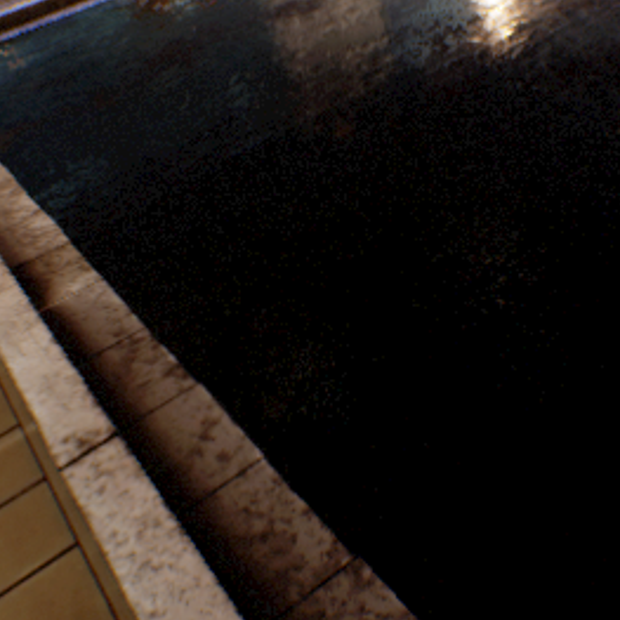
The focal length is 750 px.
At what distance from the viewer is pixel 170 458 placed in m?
2.86

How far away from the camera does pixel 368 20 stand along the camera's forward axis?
6.30 m

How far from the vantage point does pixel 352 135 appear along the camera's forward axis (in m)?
4.64

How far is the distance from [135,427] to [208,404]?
11.8 inches

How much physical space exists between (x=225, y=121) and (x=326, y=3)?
7.93 feet

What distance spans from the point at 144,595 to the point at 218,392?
102 centimetres

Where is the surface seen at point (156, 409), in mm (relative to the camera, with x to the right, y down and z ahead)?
(-622, 385, 3096)

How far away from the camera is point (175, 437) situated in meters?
2.95

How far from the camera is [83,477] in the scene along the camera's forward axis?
2.62 m

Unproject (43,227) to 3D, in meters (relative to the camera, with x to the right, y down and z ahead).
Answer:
(-1.64, -0.53, 4.62)

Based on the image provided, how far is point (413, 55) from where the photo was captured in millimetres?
5442

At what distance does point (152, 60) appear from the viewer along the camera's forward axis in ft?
22.4

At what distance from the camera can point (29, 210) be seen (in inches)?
191

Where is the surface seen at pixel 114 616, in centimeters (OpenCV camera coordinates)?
(-55, 84, 218)

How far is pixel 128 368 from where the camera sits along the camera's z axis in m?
3.34
